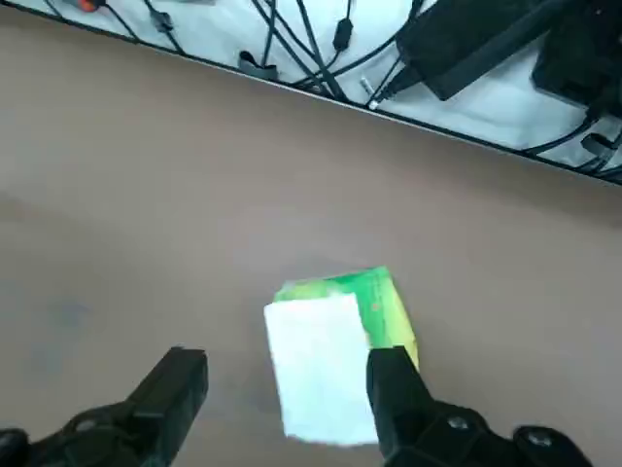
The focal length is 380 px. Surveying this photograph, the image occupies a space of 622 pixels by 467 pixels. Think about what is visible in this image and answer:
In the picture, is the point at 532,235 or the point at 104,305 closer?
the point at 532,235

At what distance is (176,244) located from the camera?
1.269 feet

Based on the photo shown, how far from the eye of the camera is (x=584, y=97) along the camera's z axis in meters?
0.366

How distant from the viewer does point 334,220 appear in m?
0.376

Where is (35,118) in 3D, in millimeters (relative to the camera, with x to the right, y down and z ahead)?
(-318, -136, 425)

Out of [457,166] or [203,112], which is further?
[203,112]

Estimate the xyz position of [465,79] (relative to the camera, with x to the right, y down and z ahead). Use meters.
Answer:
(0.141, -0.148, 0.349)

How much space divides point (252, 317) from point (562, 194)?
323 mm

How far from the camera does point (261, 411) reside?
1.159 feet

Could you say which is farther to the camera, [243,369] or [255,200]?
[255,200]

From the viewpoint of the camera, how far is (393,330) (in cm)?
30.9

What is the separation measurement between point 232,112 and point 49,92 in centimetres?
22.1

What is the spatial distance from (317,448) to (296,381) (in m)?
0.095

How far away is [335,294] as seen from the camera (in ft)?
0.981

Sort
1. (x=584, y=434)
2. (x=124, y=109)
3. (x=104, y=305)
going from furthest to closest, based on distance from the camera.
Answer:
(x=124, y=109), (x=104, y=305), (x=584, y=434)

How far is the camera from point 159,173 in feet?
1.314

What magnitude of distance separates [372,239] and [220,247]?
0.504ft

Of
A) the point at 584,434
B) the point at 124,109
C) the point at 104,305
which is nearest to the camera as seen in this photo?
the point at 584,434

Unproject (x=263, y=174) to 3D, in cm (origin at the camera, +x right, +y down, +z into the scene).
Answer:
(-5.2, -6.5, 39.0)

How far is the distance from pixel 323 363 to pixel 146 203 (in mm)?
252

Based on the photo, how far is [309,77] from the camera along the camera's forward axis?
402 mm

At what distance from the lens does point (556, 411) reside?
1.088 feet

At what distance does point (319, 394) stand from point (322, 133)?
250 millimetres
